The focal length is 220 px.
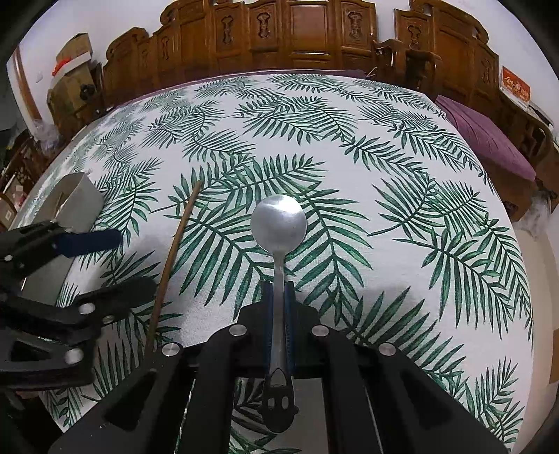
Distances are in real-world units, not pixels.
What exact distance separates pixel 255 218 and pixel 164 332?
109 millimetres

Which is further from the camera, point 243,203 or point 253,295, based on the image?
point 243,203

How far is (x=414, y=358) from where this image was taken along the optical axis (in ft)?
0.338

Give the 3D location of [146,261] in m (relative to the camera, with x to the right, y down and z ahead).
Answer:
(-0.116, 0.023, 0.165)

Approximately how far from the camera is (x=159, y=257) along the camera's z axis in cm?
16.6

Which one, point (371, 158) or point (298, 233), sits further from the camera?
point (371, 158)

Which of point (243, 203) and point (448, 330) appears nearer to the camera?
point (448, 330)

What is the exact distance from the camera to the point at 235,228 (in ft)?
0.578

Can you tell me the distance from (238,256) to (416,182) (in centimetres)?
19.5

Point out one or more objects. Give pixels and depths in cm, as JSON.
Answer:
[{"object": "shiny metal spoon", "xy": [278, 223], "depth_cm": 15.2}, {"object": "table", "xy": [401, 147], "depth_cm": 22.7}]

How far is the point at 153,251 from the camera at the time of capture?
17.0 centimetres

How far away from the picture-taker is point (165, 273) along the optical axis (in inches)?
6.13

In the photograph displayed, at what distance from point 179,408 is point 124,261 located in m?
0.168

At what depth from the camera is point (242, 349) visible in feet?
0.242

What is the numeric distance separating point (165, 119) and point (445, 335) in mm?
538

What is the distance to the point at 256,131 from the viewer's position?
0.867ft

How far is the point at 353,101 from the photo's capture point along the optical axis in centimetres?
31.8

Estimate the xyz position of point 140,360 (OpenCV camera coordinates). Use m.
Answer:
(-0.102, 0.093, 0.116)
